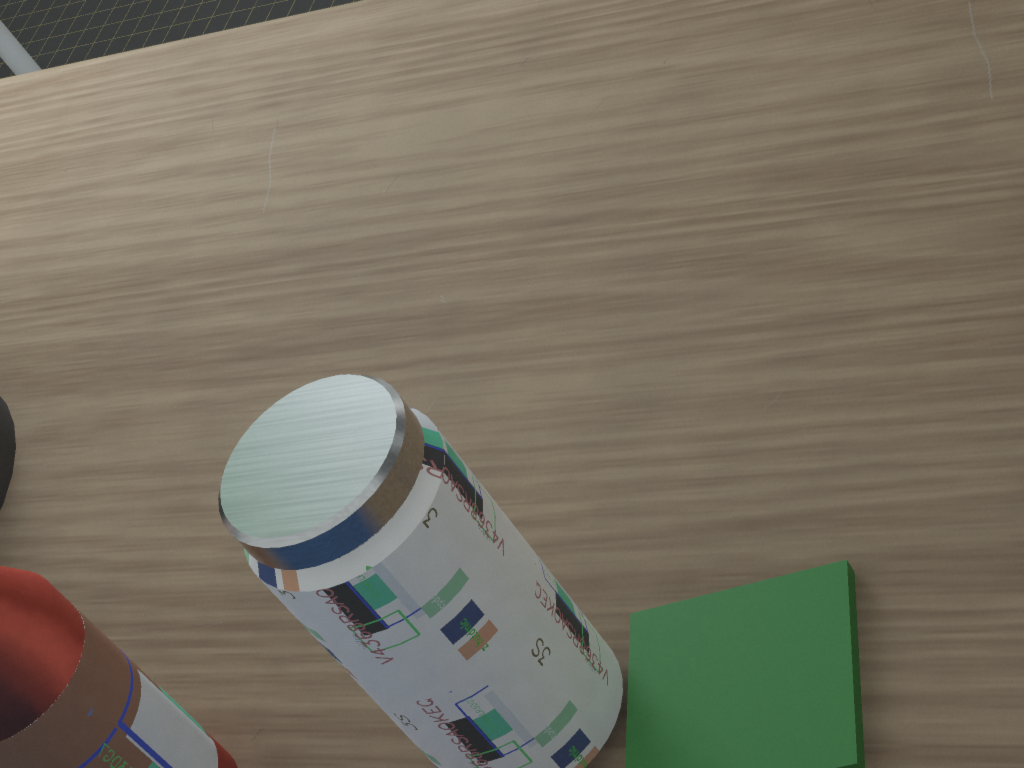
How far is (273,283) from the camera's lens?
95.1 centimetres

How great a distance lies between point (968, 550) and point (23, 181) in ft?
2.021

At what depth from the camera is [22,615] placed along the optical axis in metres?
0.681

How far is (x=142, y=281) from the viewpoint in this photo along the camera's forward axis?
1.002 meters

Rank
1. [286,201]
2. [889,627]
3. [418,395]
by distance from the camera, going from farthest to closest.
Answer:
1. [286,201]
2. [418,395]
3. [889,627]

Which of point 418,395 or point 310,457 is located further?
point 418,395

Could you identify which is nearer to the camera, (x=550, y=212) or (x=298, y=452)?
(x=298, y=452)

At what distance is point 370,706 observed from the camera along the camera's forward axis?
0.755 meters

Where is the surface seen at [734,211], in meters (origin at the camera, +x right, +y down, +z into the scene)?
(0.087, -0.067, 0.835)

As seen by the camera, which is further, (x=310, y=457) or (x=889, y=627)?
(x=889, y=627)

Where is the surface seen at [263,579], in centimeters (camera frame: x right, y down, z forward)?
(-7.2, 5.7, 62.5)

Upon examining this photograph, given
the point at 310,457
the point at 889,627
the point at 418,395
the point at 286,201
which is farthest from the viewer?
the point at 286,201

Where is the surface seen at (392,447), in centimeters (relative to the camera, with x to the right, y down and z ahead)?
(-3.4, 1.8, 60.5)

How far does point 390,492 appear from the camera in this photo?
1.978 feet

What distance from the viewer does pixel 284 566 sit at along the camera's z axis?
0.611 m

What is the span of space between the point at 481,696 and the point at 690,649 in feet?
0.265

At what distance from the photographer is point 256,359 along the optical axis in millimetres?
920

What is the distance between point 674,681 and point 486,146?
0.329 meters

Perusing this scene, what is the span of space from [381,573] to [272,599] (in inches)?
8.50

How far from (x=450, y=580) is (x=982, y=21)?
0.355 meters

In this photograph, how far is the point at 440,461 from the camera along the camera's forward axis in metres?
0.621

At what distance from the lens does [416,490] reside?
0.613 metres

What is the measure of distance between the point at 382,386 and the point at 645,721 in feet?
0.480
